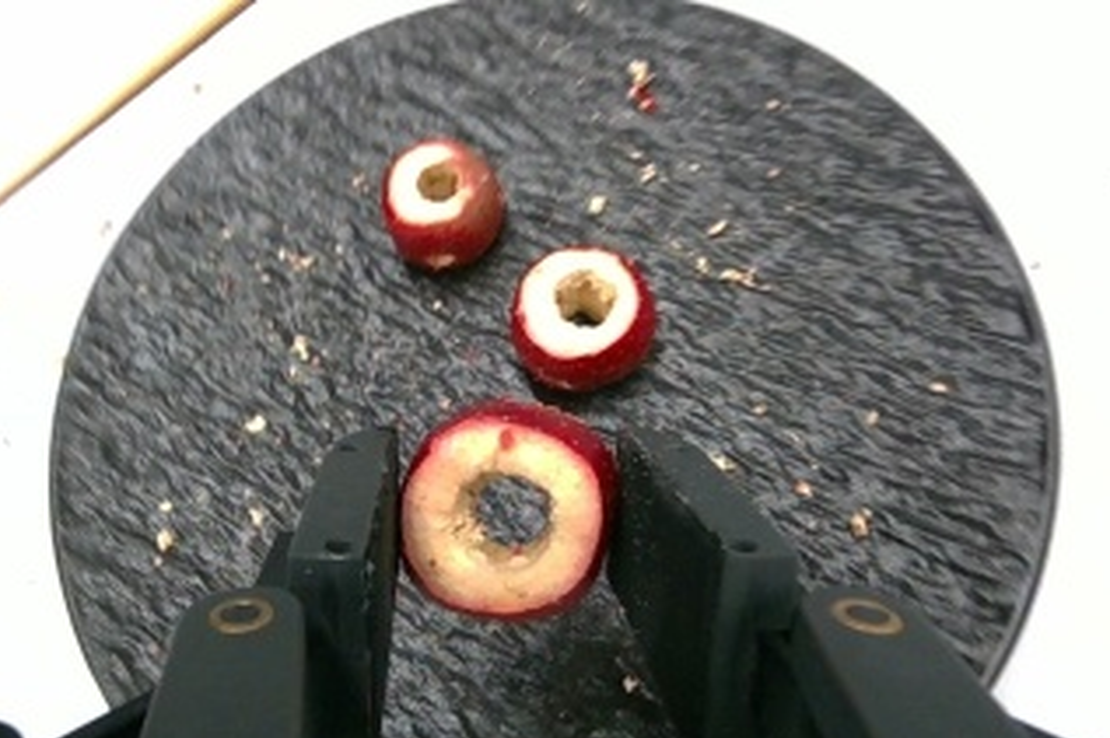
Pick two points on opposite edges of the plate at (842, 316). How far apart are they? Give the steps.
Physical span ≈ 20.9 cm
Edge pixels: (67, 358), (1040, 331)
Apparent span = √((1040 - 67)² + (358 - 331)²) = 973 px
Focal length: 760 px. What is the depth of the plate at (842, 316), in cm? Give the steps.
Depth = focal length × physical span / apparent span = 760 × 20.9 / 973 = 16.3 cm
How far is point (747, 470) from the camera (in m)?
0.155
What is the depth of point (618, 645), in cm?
15.0
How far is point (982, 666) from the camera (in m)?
0.125
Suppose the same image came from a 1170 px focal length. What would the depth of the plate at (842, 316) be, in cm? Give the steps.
Depth = focal length × physical span / apparent span = 1170 × 20.9 / 973 = 25.1 cm
